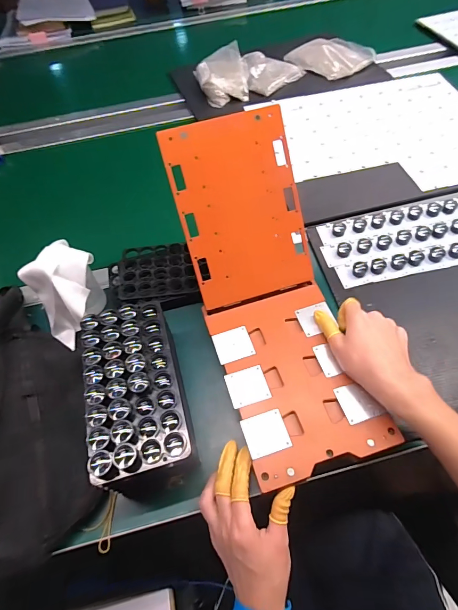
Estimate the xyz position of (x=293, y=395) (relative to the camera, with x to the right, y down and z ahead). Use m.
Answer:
(0.078, 0.110, 0.436)

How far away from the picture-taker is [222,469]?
404 mm

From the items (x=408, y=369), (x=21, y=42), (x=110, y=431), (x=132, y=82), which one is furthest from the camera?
(x=132, y=82)

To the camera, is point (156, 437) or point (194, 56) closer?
point (156, 437)

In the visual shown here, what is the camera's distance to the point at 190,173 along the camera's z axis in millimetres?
450

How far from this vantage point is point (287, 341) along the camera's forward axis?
47.4 centimetres

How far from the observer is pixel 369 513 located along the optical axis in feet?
1.739

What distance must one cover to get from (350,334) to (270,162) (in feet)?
0.789

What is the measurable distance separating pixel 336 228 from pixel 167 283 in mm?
293

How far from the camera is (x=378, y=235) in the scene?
591mm

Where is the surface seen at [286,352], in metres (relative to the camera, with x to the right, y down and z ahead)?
(0.075, 0.061, 0.466)

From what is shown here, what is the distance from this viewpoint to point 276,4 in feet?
3.856

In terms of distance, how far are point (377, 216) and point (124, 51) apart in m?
1.062

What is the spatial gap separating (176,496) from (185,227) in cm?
32.5

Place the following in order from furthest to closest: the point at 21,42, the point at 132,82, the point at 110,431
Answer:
the point at 132,82 → the point at 21,42 → the point at 110,431

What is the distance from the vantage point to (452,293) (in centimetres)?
52.8

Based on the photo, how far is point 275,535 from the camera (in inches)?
15.10

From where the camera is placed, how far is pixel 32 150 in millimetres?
820

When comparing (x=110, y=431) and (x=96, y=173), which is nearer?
(x=110, y=431)

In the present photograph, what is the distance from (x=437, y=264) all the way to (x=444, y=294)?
0.189ft

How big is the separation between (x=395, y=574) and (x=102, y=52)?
1493 millimetres

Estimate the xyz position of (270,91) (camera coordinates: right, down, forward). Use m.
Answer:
(0.096, -0.498, 0.835)

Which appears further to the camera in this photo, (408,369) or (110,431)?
(408,369)
